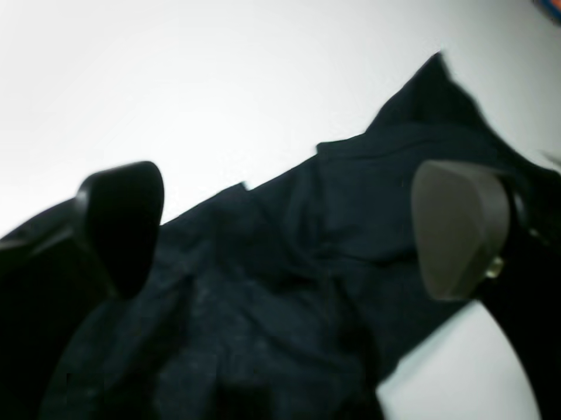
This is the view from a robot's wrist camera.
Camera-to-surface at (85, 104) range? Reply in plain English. Depth: 11.8 in.
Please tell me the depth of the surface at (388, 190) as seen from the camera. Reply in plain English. Depth: 11.3 in.
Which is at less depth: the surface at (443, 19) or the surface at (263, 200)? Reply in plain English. The surface at (263, 200), it seems.
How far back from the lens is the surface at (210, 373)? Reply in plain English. 8.6 in.
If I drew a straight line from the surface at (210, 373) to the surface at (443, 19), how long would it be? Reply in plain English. 20.1 in
